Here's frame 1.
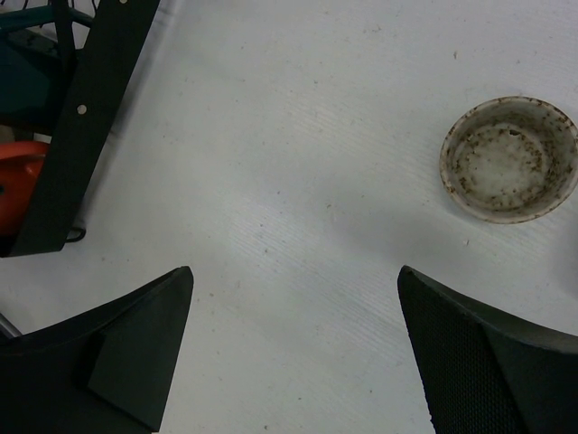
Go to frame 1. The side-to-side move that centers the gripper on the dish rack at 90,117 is 7 inches to the left.
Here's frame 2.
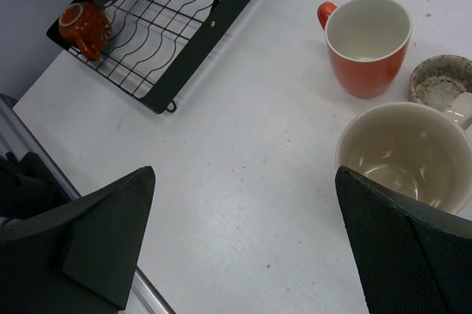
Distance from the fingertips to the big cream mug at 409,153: 8 inches.
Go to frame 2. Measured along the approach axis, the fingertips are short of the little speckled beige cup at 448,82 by 7 inches.
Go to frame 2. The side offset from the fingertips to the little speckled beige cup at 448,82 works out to 9 inches to the right.
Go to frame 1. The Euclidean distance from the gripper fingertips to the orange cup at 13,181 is 11 inches.
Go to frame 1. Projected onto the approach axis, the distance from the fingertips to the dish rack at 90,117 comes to 7 inches.
